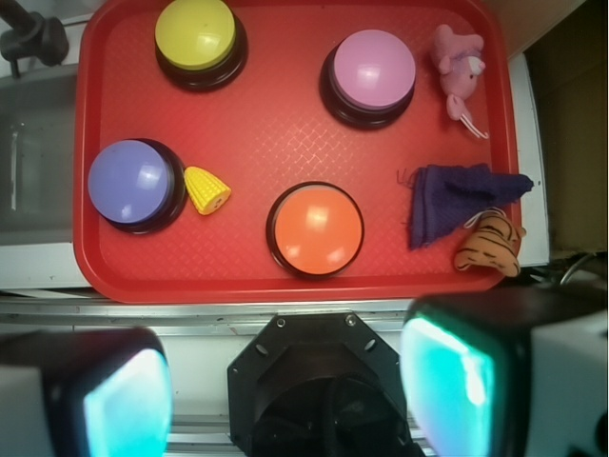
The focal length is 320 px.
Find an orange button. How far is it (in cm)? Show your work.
Position in the image: (316, 229)
Opposite edges: (266, 230), (363, 230)
Span in pixels = 363 − 266 = 97 px
True span ≈ 8.1 cm
Distance = focal length × true span / span in pixels = 320 × 8.1 / 97 = 26.7 cm
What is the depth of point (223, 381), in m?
0.28
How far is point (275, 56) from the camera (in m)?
0.30
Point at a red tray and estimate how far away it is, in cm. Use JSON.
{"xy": [257, 144], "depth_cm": 29.2}
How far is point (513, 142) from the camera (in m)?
0.28
